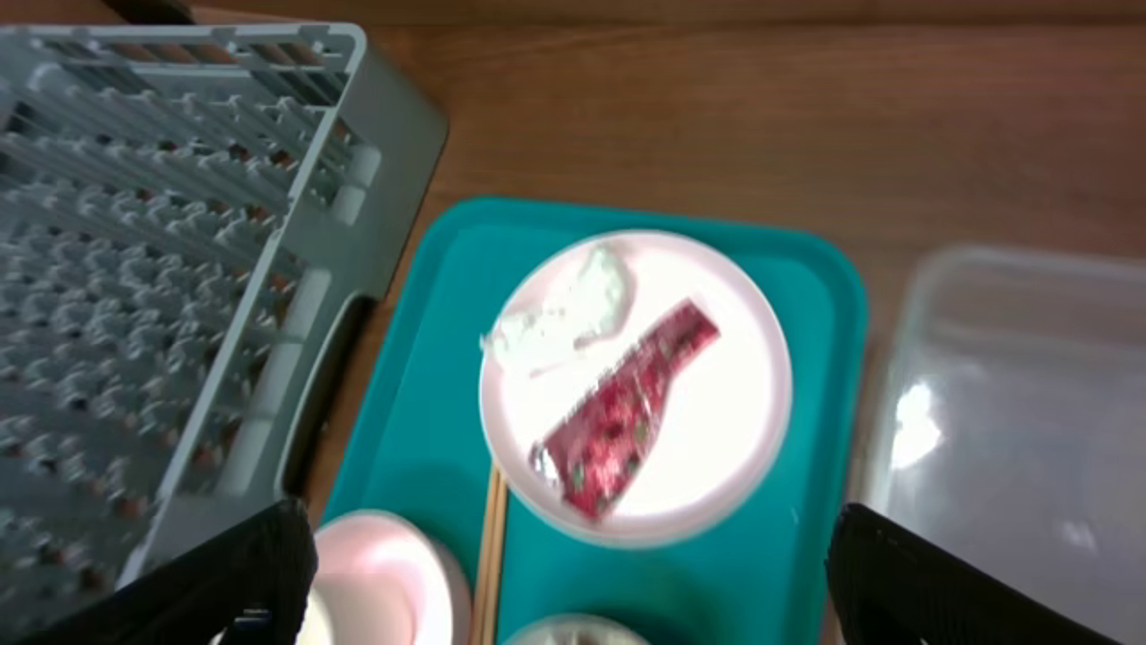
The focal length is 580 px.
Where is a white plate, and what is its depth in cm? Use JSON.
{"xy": [706, 466], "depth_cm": 32.4}
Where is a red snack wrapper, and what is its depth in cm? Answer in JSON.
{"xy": [591, 455], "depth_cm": 33.4}
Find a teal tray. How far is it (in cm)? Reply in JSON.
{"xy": [726, 588], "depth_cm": 31.3}
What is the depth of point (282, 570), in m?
0.09
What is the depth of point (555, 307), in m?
0.38
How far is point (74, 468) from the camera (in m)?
0.47
